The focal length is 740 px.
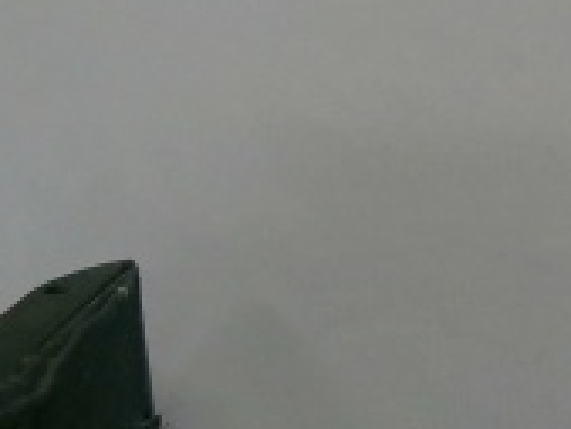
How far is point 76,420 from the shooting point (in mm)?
78

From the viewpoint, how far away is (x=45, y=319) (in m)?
0.082

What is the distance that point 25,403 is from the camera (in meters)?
0.070

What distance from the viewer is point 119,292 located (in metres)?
0.090

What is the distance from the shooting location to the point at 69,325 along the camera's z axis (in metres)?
0.079

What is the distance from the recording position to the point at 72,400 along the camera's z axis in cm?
7.8
